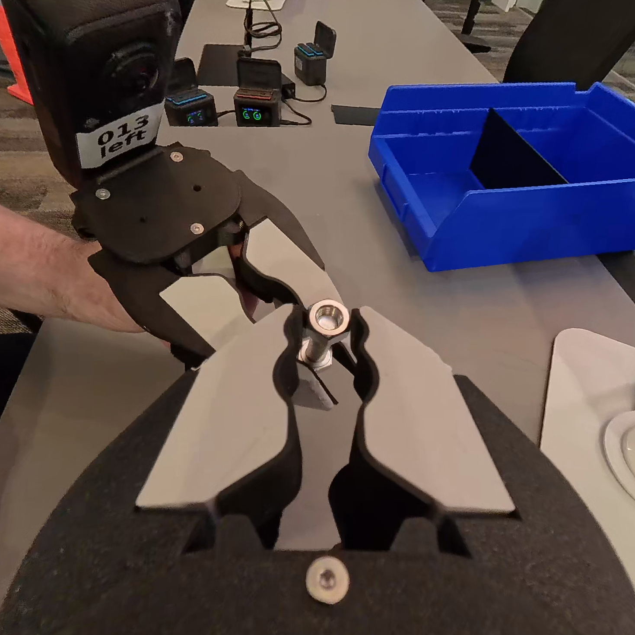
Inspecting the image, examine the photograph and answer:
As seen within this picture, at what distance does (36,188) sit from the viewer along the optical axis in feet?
5.42

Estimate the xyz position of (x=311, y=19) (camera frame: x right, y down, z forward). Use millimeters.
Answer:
(-17, -870, 1089)

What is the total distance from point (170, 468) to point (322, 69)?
0.89 meters

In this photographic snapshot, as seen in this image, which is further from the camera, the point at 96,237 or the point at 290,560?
the point at 96,237

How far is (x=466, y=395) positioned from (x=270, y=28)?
1228 mm

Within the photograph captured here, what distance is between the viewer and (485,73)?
0.89 metres

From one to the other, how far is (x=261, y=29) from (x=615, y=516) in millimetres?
1224

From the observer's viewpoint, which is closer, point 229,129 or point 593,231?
point 593,231

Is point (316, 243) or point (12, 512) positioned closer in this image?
point (12, 512)

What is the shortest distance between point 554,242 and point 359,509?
335mm

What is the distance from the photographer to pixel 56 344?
30.0cm

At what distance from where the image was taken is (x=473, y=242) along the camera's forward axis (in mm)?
340

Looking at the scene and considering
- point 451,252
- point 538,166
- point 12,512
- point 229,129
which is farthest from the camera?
point 229,129

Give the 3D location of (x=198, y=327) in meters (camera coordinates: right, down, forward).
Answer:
(-0.052, 0.005, 0.154)

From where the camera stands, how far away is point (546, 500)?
0.06 m

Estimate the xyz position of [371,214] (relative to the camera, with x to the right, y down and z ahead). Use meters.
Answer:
(0.066, -0.123, 0.433)

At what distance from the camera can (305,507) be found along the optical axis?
8.90 inches

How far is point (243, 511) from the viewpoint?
64 millimetres

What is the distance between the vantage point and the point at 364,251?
1.281ft

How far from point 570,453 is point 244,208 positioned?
0.29 m

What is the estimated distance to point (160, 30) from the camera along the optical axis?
0.12 m

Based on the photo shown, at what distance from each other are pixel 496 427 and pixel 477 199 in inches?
10.34

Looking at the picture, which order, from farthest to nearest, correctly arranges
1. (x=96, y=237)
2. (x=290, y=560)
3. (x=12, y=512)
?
(x=12, y=512) → (x=96, y=237) → (x=290, y=560)
